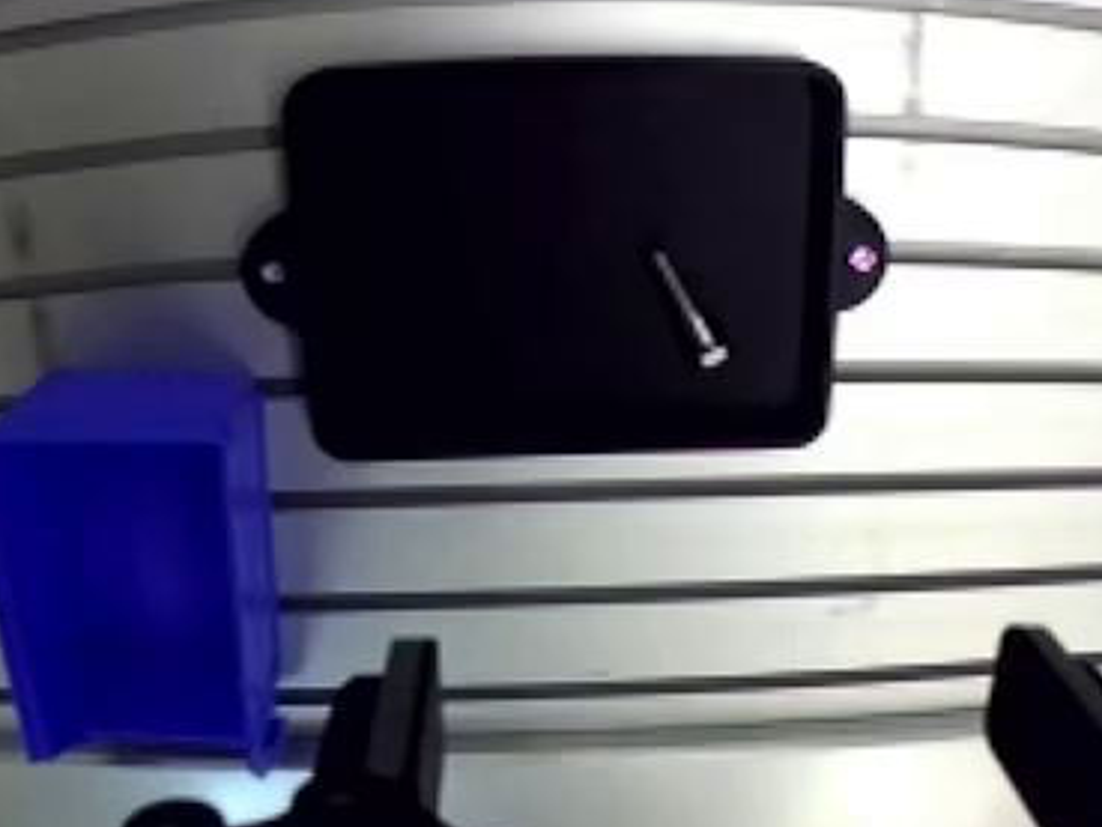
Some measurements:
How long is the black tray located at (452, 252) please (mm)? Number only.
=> 243
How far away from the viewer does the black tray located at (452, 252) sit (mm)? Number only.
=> 413
